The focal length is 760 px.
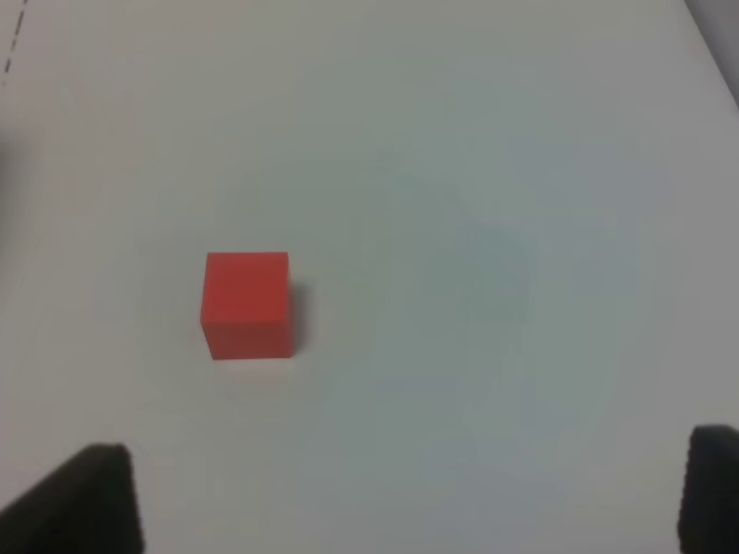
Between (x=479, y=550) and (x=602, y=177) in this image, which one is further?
(x=602, y=177)

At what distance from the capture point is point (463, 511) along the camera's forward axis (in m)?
0.356

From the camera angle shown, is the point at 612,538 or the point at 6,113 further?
the point at 6,113

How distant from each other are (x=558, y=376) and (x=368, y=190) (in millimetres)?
160

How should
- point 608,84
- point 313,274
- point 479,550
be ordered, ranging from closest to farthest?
point 479,550 → point 313,274 → point 608,84

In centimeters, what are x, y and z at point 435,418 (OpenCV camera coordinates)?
(3.3, 7.1, 38.2)

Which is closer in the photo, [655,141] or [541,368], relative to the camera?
[541,368]

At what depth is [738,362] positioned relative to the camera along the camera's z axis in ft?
1.350

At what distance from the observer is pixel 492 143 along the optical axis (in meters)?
0.498

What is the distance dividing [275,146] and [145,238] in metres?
0.103

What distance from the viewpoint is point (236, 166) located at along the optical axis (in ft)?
1.560

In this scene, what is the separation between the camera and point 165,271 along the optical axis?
0.426 metres

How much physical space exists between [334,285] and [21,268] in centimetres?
17.0

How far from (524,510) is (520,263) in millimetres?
145

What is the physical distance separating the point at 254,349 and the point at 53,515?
0.971 feet

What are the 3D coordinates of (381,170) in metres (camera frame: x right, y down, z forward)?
(0.008, -0.067, 0.480)

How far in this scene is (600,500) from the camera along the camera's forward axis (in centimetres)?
36.2

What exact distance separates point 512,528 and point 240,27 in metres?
0.392

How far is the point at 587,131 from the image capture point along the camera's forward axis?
0.509 metres

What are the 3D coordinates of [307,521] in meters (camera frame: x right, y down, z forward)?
(-0.028, 0.111, 0.349)

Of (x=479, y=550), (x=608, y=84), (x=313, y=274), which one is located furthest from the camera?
(x=608, y=84)

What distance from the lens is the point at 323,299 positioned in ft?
1.380

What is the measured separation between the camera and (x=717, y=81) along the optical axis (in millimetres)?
546
